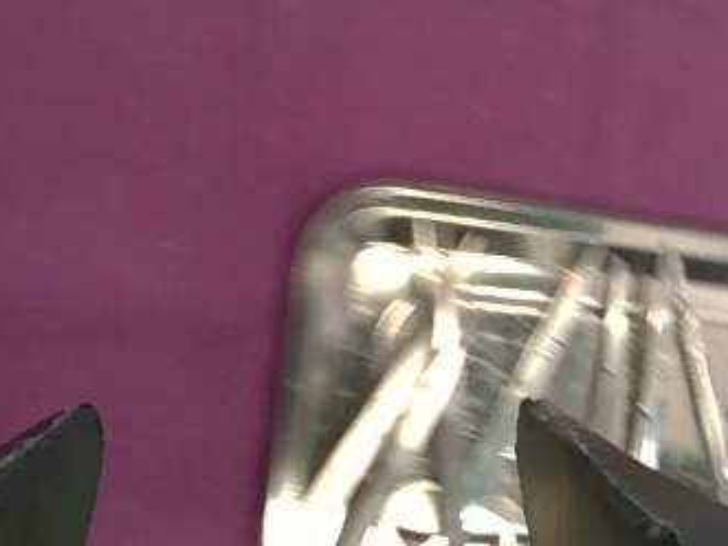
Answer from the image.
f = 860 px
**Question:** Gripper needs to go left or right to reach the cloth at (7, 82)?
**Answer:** Left.

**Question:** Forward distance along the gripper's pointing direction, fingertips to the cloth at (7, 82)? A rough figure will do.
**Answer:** 14cm.

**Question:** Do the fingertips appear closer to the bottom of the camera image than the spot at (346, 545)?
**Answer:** No.

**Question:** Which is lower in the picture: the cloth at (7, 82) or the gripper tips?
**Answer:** The gripper tips.

